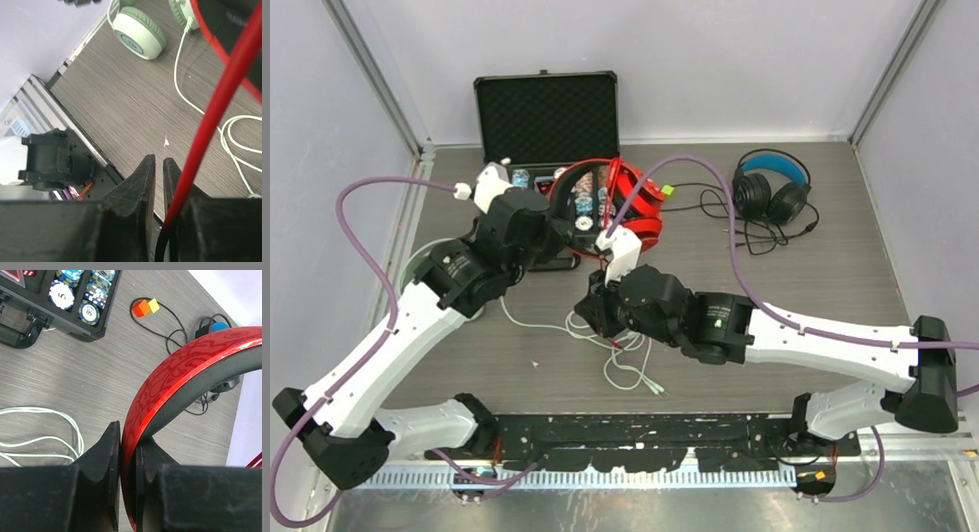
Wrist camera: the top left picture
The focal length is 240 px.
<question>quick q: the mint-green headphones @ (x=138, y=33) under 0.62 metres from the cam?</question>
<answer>yes</answer>
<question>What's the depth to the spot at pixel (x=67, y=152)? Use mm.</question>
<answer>382 millimetres</answer>
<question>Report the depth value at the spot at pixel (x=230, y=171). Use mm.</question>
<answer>348 millimetres</answer>
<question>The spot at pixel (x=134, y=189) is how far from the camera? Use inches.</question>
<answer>4 inches</answer>
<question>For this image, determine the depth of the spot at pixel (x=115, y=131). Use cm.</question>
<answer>47 centimetres</answer>
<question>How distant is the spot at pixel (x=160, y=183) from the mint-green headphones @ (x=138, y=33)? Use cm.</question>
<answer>26 centimetres</answer>
